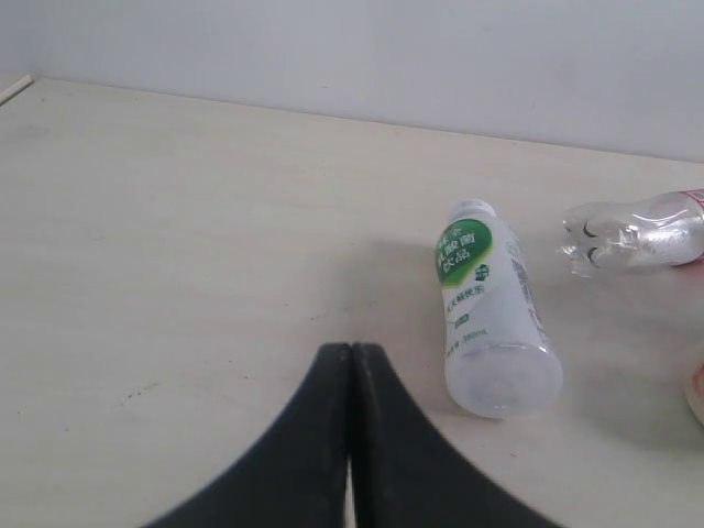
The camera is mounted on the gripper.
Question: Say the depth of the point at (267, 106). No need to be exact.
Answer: It's about 67 centimeters away.

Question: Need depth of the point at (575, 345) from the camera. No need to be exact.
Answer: I'd estimate 39 centimeters.

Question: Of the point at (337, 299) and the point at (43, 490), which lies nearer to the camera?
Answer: Pretty sure it's the point at (43, 490).

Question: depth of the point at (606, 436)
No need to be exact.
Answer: It's about 33 centimeters away.

